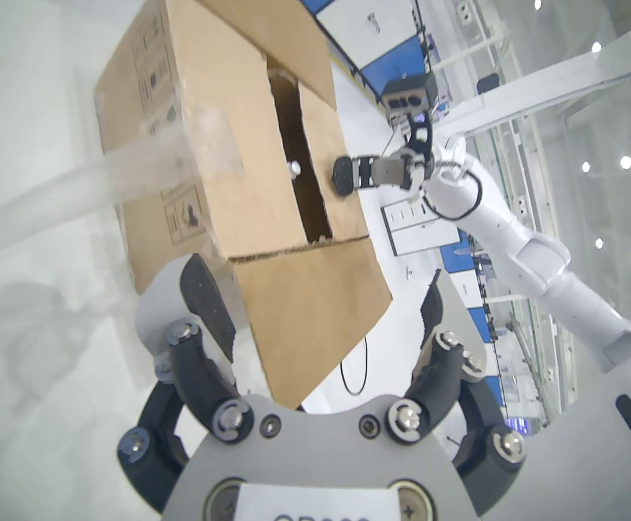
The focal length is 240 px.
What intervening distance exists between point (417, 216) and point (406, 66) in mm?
2357

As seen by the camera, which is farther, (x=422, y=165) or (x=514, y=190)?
(x=514, y=190)

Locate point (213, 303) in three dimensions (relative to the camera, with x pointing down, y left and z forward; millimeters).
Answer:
(19, 47, 104)

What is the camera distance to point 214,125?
0.583 feet

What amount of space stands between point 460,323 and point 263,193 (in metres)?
0.188

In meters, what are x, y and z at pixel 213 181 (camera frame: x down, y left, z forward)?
(-0.058, 0.078, 0.171)

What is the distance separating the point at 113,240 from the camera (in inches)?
9.44

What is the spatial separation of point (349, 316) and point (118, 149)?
288 millimetres

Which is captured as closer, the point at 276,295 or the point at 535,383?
the point at 276,295

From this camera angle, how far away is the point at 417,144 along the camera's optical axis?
0.333 m

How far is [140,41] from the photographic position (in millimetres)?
176

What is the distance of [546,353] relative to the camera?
15.898ft

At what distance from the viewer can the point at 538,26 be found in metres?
3.866

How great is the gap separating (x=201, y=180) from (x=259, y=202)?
0.185 ft

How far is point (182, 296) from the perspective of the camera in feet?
0.278

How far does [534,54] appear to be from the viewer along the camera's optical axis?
4025mm

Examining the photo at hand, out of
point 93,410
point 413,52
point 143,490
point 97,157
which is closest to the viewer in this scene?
point 143,490

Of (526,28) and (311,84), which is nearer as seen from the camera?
(311,84)

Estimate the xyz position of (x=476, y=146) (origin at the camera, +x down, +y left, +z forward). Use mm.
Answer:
(-2697, -3722, 5385)

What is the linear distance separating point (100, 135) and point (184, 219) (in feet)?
0.609

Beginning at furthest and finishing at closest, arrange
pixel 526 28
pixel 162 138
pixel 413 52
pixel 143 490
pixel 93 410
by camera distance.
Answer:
pixel 526 28 → pixel 413 52 → pixel 93 410 → pixel 162 138 → pixel 143 490

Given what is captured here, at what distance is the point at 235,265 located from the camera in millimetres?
172

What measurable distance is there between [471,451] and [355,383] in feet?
6.609
